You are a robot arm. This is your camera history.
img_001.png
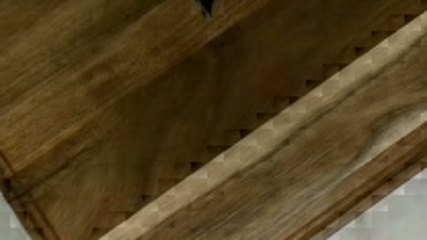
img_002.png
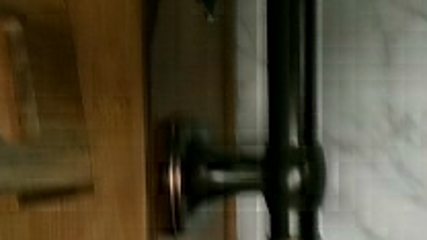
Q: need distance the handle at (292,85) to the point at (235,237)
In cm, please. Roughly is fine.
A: about 13 cm
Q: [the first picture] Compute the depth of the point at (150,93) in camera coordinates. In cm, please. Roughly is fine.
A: about 46 cm
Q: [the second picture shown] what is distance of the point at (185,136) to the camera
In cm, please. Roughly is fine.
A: about 27 cm
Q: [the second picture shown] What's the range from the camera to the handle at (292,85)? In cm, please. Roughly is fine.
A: about 26 cm
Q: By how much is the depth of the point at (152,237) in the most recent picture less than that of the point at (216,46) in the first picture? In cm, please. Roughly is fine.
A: 22 cm
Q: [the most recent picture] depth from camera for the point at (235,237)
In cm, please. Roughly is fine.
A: about 36 cm
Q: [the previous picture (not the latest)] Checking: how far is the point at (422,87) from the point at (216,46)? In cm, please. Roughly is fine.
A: about 15 cm
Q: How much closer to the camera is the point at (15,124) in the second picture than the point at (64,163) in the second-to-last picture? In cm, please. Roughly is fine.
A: 25 cm
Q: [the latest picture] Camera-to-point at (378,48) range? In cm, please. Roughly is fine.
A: about 33 cm
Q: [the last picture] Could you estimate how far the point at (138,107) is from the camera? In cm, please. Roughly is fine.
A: about 24 cm
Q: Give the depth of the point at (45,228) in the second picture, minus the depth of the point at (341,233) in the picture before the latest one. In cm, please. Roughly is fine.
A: -18 cm
